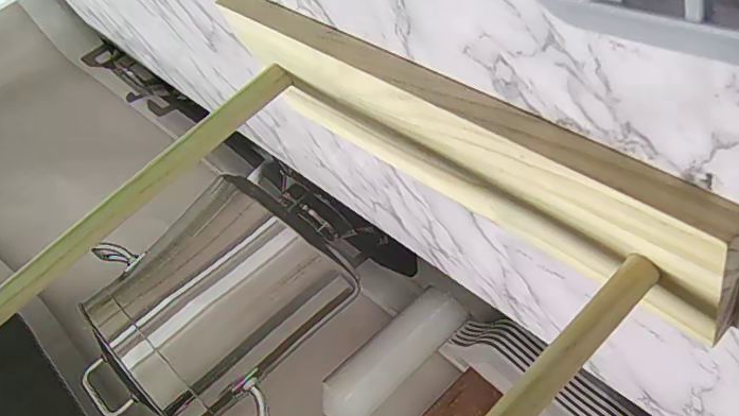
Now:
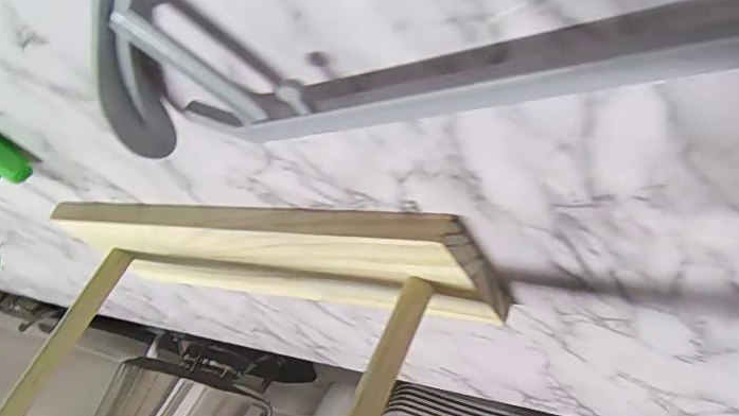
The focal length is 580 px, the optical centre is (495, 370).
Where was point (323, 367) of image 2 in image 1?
[428, 267]
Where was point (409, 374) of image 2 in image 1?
[526, 318]
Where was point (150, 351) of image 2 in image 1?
[252, 175]
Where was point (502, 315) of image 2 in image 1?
[717, 337]
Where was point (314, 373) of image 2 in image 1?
[415, 268]
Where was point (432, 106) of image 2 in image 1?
out of view
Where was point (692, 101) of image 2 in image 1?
out of view
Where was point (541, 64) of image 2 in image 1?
out of view
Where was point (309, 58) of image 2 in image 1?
out of view
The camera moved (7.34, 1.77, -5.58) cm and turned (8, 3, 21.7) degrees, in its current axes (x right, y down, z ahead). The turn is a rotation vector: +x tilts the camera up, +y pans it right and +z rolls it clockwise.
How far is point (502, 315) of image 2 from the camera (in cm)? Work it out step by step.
Match in image 1: (717, 337)
Lens distortion: small
With the camera's turn undone = (717, 337) rotated by (-8, -3, -21.7) degrees = (670, 344)
Shift in x = 670 − 502 = 168 px
Pixels from centre = 670 − 495 = 175 px
Depth = (focal length × move right − pixels from centre × move ahead) / shift = (580 × 7.34 − 175 × (-5.58)) / 168 = (4257.2 − (-976.5)) / 168 = 5233.7 / 168 = 31.2 cm
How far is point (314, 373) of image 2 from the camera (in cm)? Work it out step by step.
Match in image 1: (415, 268)
Lens distortion: small
With the camera's turn undone = (415, 268) rotated by (-8, -3, -21.7) degrees = (368, 390)
Shift in x = 368 − 314 = 54 px
Pixels from centre = 368 − 495 = -127 px
Depth = (focal length × move right − pixels from centre × move ahead) / shift = (580 × 7.34 − (-127) × (-5.58)) / 54 = (4257.2 − 708.66) / 54 = 3548.54 / 54 = 65.7 cm
